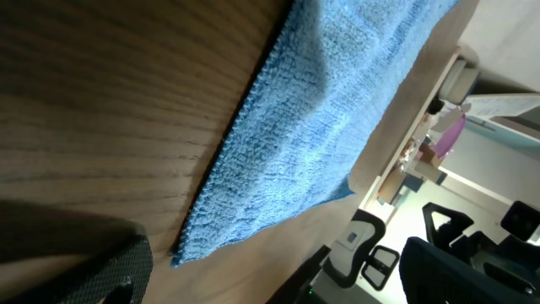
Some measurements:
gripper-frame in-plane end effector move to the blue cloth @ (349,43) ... right 43 mm / up 60 mm
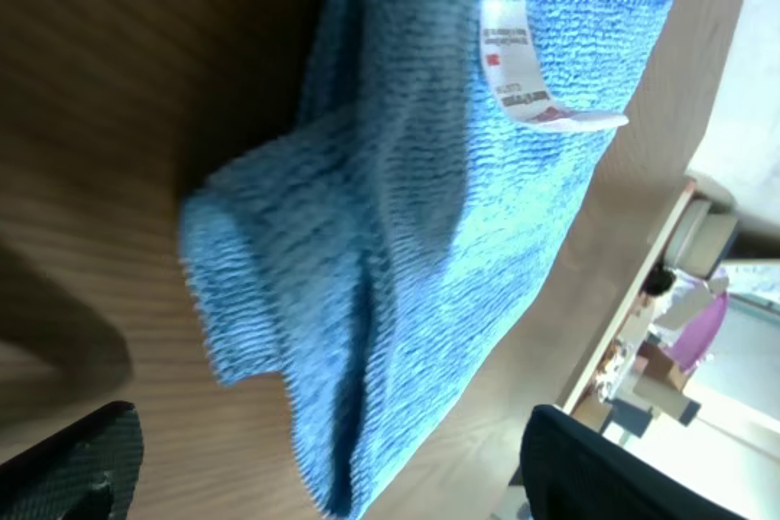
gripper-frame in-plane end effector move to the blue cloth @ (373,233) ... right 10 mm / up 37 mm
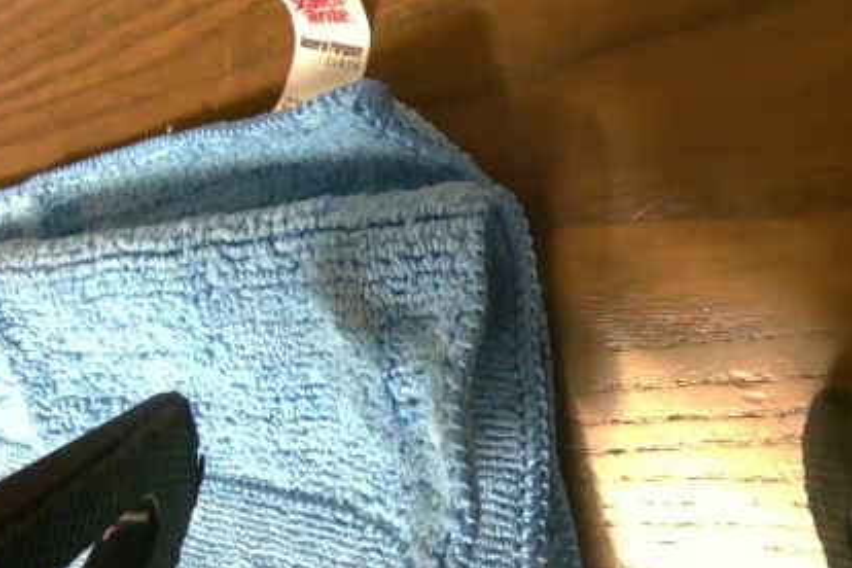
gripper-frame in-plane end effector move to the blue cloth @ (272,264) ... left 40 mm / up 10 mm
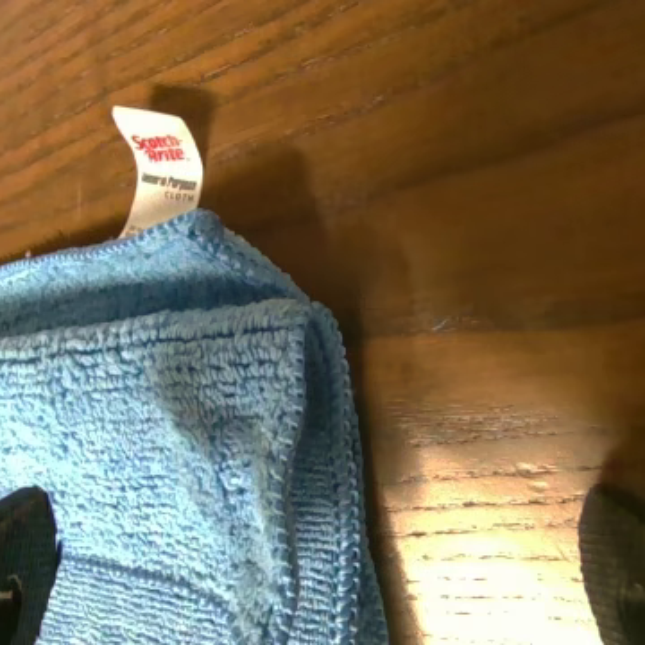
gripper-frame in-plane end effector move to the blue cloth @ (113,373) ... left 41 mm / up 11 mm
